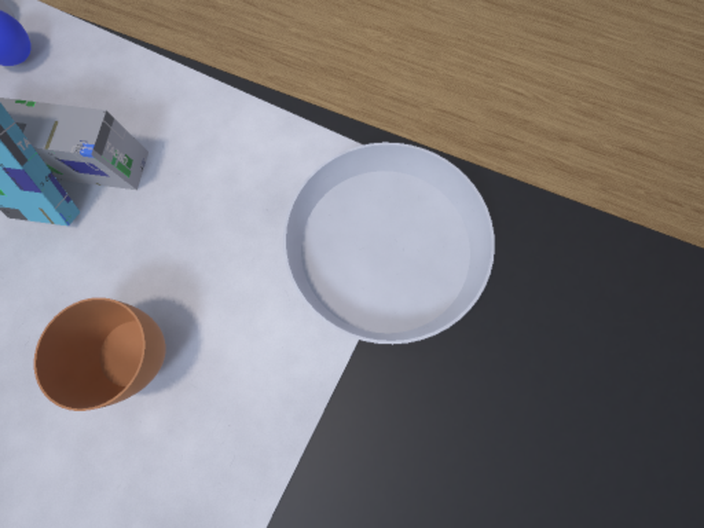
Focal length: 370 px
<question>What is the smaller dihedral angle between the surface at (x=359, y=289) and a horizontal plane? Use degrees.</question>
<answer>0</answer>
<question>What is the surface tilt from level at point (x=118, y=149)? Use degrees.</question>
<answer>90</answer>
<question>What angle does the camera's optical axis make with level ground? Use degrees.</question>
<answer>76</answer>
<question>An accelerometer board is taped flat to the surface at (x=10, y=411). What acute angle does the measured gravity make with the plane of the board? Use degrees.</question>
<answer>90</answer>
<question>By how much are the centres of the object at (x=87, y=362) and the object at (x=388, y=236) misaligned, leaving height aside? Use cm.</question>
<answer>18</answer>
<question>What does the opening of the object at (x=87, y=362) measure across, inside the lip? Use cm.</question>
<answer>6</answer>
